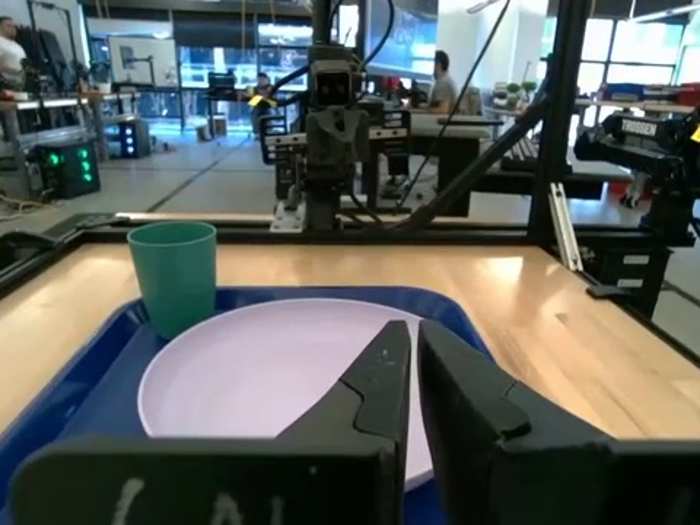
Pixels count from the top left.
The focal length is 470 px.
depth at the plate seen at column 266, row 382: 39 centimeters
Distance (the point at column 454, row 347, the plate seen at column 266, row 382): 33 centimeters
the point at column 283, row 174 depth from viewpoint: 78 centimeters
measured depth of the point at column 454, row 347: 9 centimeters
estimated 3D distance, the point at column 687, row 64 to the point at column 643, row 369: 531 centimeters
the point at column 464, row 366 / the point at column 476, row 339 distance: 39 centimeters
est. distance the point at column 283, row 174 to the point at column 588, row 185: 65 centimeters
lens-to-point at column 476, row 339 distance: 45 centimeters
